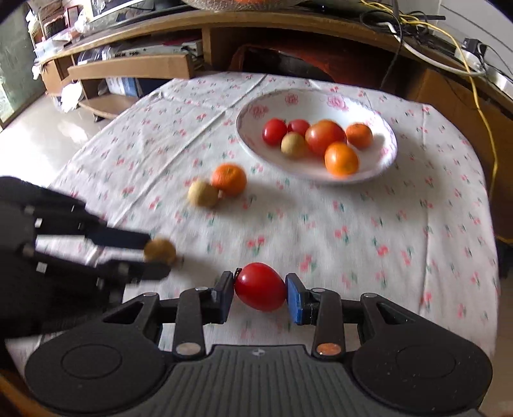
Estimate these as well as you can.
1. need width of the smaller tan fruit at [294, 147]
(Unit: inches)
1.1 in
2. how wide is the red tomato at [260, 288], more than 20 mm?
yes
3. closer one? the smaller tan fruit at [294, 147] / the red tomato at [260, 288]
the red tomato
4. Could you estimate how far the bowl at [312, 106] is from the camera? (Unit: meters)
0.296 m
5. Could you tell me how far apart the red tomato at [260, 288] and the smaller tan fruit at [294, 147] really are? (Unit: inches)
6.2 in
